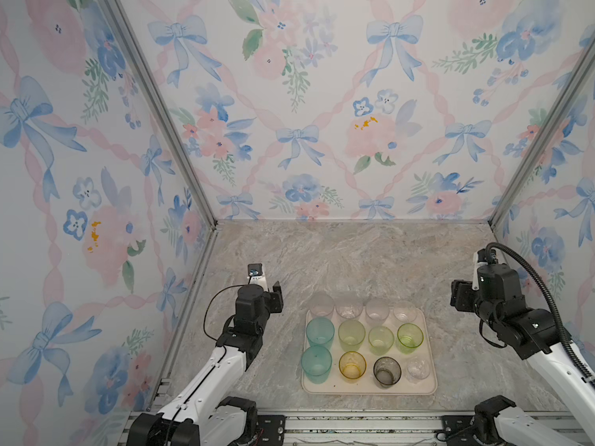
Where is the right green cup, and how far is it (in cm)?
(410, 335), 90.6 cm
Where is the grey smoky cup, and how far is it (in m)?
(387, 372), 0.845 m
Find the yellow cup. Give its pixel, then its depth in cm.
(352, 366), 85.7 cm
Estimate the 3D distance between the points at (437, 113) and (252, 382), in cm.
99.4
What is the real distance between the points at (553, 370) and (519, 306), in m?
0.119
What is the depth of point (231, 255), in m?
1.135
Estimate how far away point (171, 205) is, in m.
1.004
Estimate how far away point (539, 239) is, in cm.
102.2
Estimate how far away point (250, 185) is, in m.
1.153
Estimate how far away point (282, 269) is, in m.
1.091
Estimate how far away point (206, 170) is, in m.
1.092
